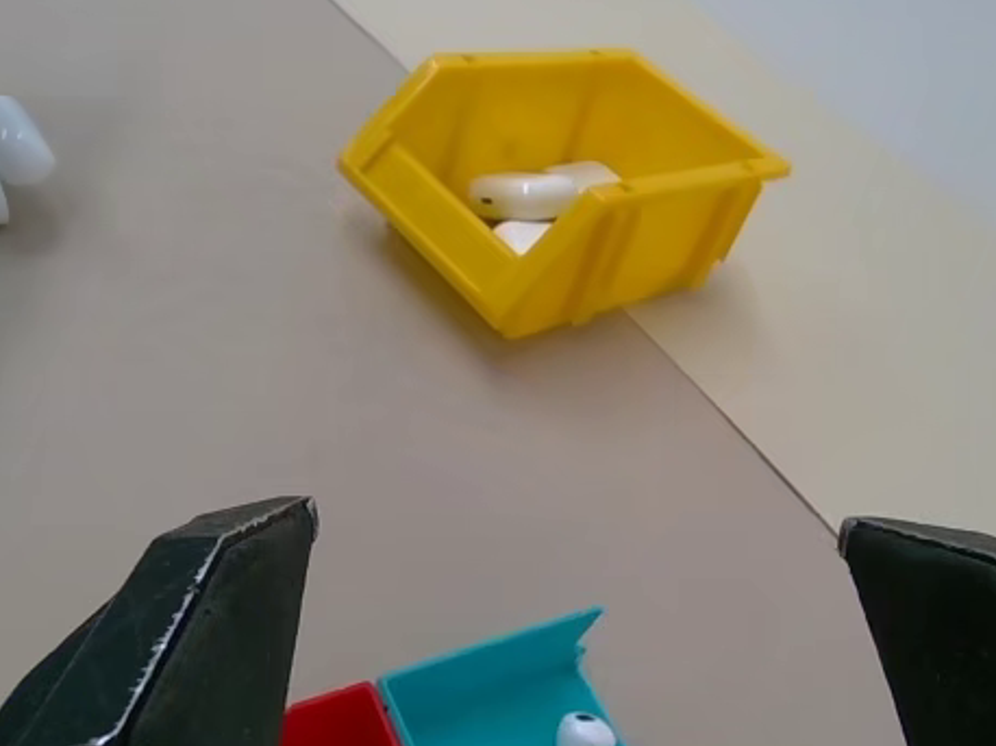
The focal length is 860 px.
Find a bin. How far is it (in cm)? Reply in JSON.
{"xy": [655, 196], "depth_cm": 35.5}
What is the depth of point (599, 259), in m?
0.361
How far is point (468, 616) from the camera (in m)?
0.271
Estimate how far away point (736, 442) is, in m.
0.373
